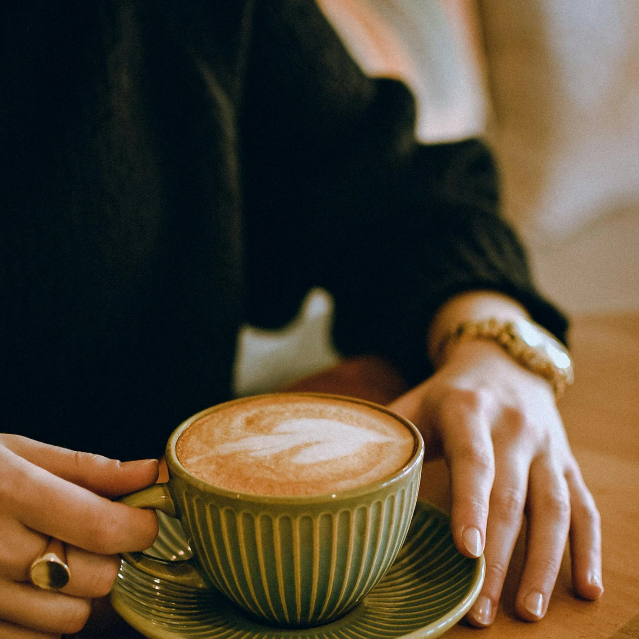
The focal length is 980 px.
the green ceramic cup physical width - 106 millimeters
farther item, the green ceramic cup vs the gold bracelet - the gold bracelet
